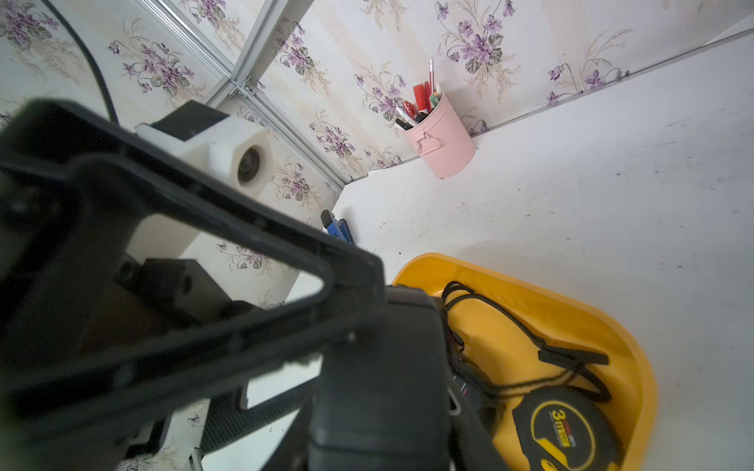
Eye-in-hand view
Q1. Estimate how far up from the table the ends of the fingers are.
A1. 21.0 cm

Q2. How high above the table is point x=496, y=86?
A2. 4.9 cm

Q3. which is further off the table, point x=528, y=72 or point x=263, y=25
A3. point x=263, y=25

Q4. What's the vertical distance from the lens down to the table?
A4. 28.9 cm

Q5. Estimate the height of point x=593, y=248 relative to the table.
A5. 0.0 cm

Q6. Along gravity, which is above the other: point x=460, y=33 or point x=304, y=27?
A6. point x=304, y=27

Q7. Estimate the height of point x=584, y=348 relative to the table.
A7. 0.0 cm

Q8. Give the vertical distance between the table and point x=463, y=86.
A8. 7.5 cm

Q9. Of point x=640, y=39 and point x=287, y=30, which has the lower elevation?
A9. point x=640, y=39

